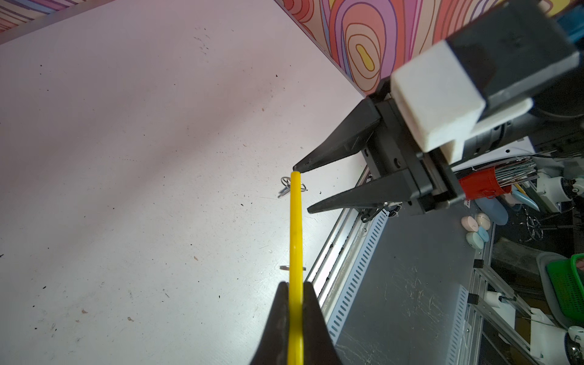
> How much distance separates the camera from pixel (217, 208)? In mm, please.
430
> Report the point-to-point distance between pixel (101, 26) and pixel (71, 173). In mm, please.
304
> Tell me how far into the scene pixel (491, 145) sits, measured from the camera. In mm, please.
162
> For the log: distance between pixel (217, 208) and pixel (402, 295)? In mm, please.
529
> Estimate the distance from the camera to pixel (338, 205). In mm, please.
159
